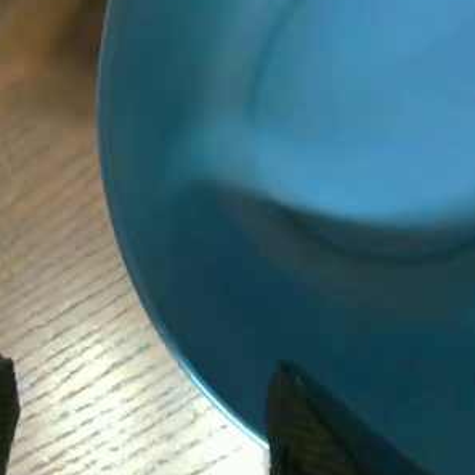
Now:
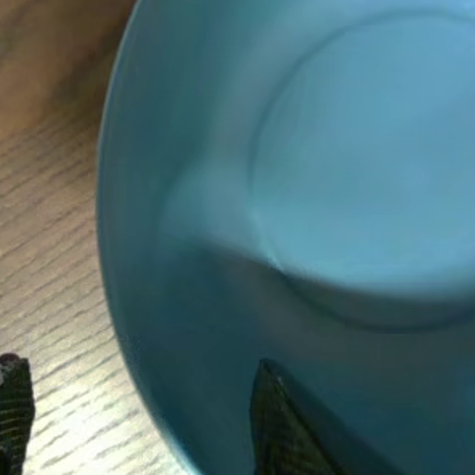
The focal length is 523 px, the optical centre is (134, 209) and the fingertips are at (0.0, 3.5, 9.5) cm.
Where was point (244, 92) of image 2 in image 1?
[241, 35]
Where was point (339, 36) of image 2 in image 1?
out of view
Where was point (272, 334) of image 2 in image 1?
[280, 273]
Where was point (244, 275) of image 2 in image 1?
[246, 207]
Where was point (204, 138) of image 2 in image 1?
[203, 88]
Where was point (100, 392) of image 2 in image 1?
[113, 328]
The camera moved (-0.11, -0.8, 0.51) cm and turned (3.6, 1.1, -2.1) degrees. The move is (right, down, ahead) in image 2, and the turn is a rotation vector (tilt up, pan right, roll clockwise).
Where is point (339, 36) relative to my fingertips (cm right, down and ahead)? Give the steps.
Same point in image 1: out of view, so can't triangulate
Depth by eye ≈ 14.1 cm
Right of the camera = (x - centre x) × depth / focal length = (339 - 134) × 14.1 / 523 = 5.5 cm
Down from the camera = (y - centre y) × depth / focal length = (36 - 209) × 14.1 / 523 = -4.7 cm
Offset = (right, down, depth) - fingertips = (5.5, -4.7, 14.1) - (0.0, 3.5, 9.5) = (5.5, -8.2, 4.6) cm
Between the fingers? no
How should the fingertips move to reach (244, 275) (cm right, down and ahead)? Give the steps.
Same point in image 1: (246, 207)
Lens distortion: small
With the camera's turn undone = (246, 207) rotated by (-3.6, -1.1, 2.1) degrees = (235, 244)
Disparity in y = 244 - 275 = -31 px
Pixels from centre = 244 - 209 = 35 px
Depth = (focal length × move down - pixels from centre × move ahead) / disparity = (523 × (-0.8) - 35 × 0.51) / (-31) = (-418.4 - 17.85) / (-31) = -436.25 / (-31) = 14.1 cm
Right of the camera = (x - centre x) × depth / focal length = (244 - 134) × 14.1 / 523 = 3.0 cm
Down from the camera = (y - centre y) × depth / focal length = (275 - 209) × 14.1 / 523 = 1.8 cm
Offset = (right, down, depth) - fingertips = (3.0, 1.8, 14.1) - (0.0, 3.5, 9.5) = (3.0, -1.7, 4.6) cm
Between the fingers? no
